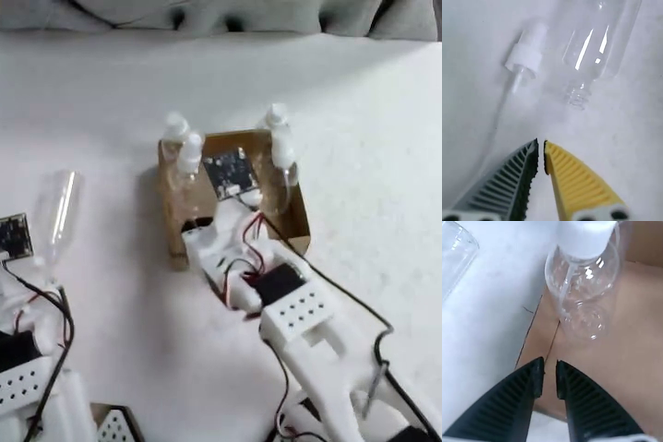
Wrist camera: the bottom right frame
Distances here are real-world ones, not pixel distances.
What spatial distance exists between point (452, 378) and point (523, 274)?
11.8 centimetres

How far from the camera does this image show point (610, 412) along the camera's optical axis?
0.095 meters

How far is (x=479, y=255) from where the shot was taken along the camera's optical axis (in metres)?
0.266

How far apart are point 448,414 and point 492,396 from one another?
0.130 metres

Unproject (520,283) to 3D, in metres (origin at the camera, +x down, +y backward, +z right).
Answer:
(-0.047, -0.244, -0.031)

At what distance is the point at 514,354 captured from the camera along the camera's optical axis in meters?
0.219

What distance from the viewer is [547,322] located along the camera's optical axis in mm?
192

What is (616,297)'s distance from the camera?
0.213 meters

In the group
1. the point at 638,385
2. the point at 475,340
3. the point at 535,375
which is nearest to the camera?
the point at 535,375

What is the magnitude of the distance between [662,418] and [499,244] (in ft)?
0.734

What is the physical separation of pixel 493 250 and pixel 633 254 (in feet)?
0.464

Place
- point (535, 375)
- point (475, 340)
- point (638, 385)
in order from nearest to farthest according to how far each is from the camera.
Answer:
point (535, 375) → point (638, 385) → point (475, 340)

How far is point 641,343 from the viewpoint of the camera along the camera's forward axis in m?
0.196

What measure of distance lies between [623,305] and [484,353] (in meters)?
0.130

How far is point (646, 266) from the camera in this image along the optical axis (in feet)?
0.709

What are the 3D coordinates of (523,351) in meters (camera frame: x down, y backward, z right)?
(0.014, -0.166, -0.019)

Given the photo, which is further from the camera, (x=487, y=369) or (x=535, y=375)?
(x=487, y=369)

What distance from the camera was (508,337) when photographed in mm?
226

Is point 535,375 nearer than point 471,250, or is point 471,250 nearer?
point 535,375

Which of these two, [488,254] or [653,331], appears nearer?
[653,331]

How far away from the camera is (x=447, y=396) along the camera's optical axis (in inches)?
8.53

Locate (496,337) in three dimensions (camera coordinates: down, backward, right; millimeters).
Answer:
(5, -228, -51)

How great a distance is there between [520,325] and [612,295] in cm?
8.6
